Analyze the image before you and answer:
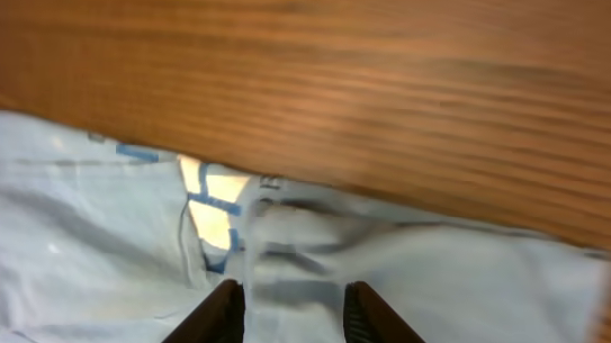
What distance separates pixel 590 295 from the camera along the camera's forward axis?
22.0 centimetres

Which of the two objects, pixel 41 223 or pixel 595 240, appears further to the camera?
pixel 41 223

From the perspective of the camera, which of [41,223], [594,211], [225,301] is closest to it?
[225,301]

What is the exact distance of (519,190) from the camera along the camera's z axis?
22.0cm

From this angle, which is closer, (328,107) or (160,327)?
(328,107)

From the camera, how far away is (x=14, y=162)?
0.882 ft

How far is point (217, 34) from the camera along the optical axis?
0.241 meters

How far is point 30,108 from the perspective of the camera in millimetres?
271

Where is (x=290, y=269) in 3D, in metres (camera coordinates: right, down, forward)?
(-0.010, 0.065, 0.243)

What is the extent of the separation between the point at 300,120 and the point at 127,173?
13.1 centimetres

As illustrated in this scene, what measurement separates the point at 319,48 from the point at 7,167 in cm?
25.1

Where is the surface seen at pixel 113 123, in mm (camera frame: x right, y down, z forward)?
(-141, -35, 261)

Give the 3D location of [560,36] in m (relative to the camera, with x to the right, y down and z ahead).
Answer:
(0.145, -0.077, 0.209)

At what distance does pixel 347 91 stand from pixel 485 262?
0.445 ft

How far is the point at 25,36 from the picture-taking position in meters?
0.266

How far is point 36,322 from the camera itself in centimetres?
26.6

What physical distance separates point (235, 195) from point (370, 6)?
14.8cm

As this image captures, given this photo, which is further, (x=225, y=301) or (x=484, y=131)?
(x=484, y=131)

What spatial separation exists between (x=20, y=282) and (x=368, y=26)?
0.308 metres

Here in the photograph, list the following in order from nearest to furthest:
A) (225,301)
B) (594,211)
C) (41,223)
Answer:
(225,301)
(594,211)
(41,223)

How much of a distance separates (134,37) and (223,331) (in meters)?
0.241

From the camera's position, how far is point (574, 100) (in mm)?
211

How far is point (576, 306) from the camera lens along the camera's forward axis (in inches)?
8.72
